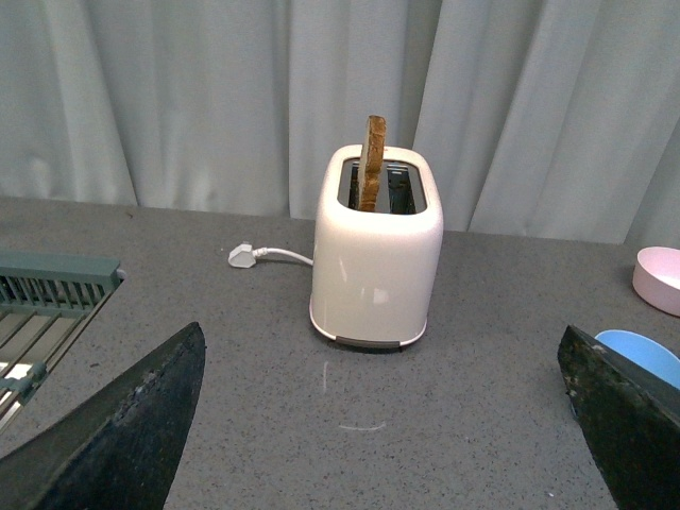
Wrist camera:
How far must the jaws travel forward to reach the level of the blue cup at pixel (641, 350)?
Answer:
223 millimetres.
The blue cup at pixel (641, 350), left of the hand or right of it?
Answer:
It's right for the blue cup at pixel (641, 350).
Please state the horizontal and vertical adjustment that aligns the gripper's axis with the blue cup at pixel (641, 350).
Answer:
The gripper should go 276 millimetres to the right and 201 millimetres down.
